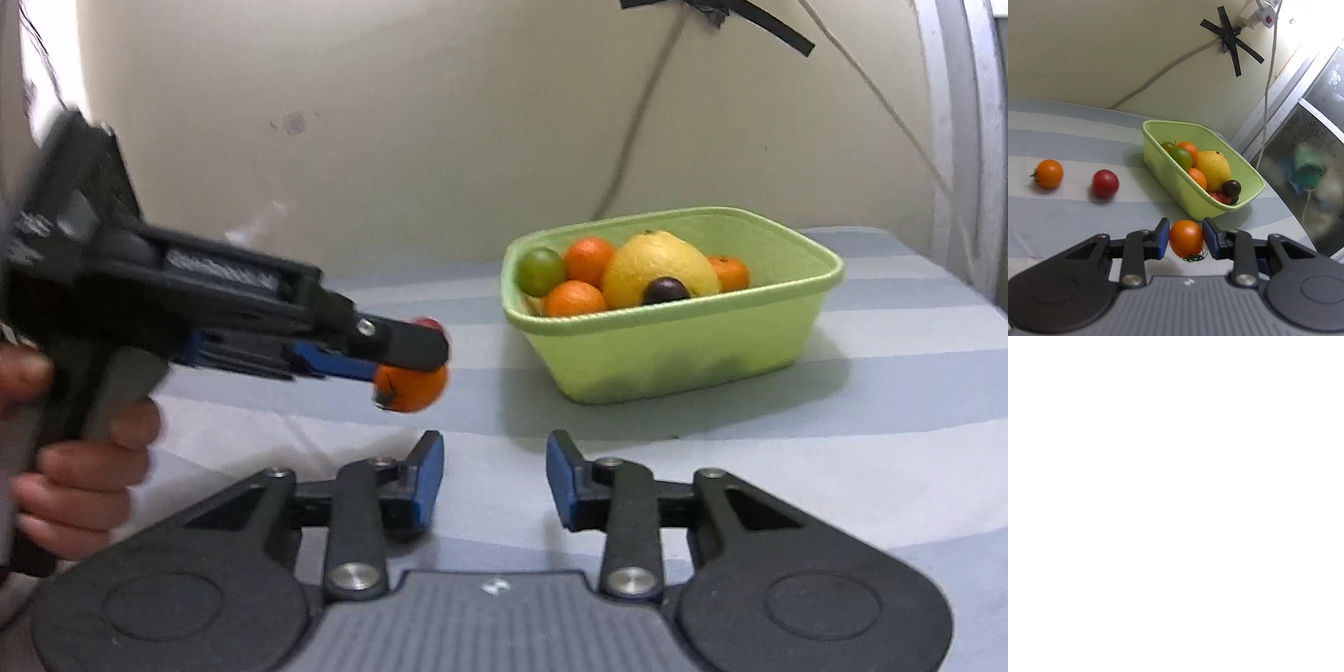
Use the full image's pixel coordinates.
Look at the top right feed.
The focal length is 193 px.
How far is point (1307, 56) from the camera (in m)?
0.429
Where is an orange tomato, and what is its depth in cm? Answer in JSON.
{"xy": [1186, 242], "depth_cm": 13.8}
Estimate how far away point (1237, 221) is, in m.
0.279
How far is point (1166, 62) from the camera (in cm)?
34.8
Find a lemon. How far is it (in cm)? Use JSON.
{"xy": [1214, 169], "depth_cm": 25.3}
